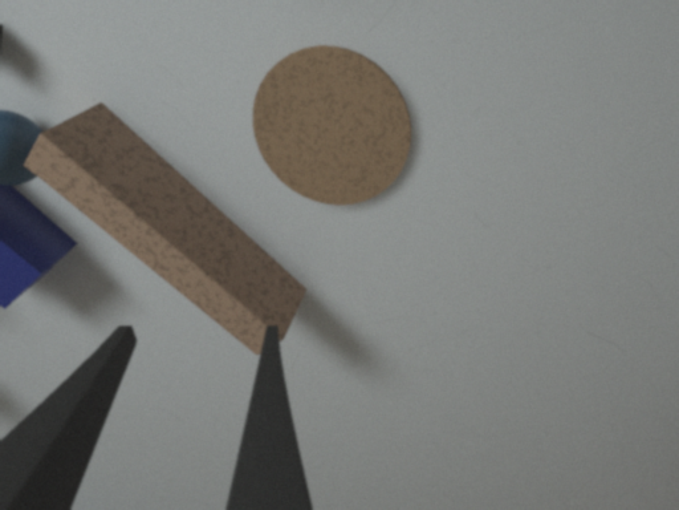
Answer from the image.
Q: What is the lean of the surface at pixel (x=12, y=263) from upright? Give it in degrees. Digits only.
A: 90
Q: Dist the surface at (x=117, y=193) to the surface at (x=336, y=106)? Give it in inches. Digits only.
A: 6
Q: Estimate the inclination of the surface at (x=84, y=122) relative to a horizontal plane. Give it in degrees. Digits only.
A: 90
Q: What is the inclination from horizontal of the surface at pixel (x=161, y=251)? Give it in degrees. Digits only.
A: 0
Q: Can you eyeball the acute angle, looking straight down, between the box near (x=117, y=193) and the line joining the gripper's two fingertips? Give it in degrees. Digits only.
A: 45
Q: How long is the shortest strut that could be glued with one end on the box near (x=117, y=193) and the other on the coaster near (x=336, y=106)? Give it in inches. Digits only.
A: 2
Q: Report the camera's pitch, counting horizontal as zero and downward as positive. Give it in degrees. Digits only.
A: 51
